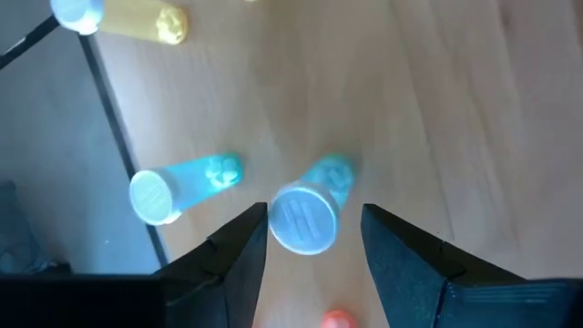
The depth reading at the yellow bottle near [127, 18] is fifteen centimetres.
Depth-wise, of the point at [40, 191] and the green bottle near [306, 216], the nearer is the green bottle near [306, 216].
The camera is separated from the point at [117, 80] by twenty-one centimetres.
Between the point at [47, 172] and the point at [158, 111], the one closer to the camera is the point at [158, 111].
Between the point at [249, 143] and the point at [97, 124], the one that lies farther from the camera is the point at [97, 124].
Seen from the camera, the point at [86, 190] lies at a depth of one hundred eighty-four centimetres.
